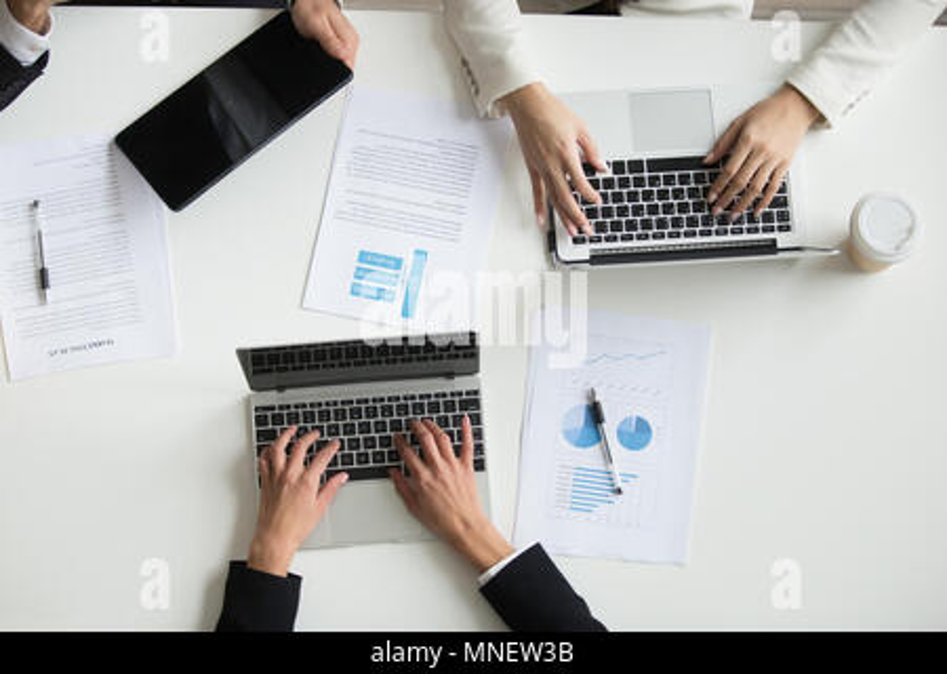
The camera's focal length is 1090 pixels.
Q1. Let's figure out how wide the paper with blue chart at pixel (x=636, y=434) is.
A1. That'd be about 0.21 meters.

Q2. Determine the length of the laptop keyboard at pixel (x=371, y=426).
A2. 0.27 meters or so.

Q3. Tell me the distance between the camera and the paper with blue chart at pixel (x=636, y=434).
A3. It's about 1.32 meters away.

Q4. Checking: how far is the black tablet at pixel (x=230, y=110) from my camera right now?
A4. That's 1.31 meters.

